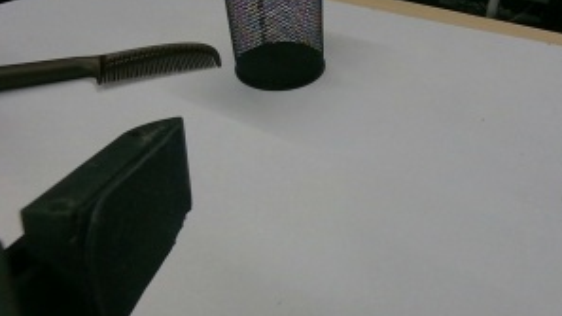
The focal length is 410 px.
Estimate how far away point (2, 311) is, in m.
0.05
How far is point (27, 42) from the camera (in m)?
0.42
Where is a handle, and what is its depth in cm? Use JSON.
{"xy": [21, 74], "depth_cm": 34.6}
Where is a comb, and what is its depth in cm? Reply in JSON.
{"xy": [175, 57], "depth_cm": 39.1}
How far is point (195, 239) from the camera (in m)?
0.23
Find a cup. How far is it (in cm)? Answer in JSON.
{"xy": [265, 65], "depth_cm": 34.1}
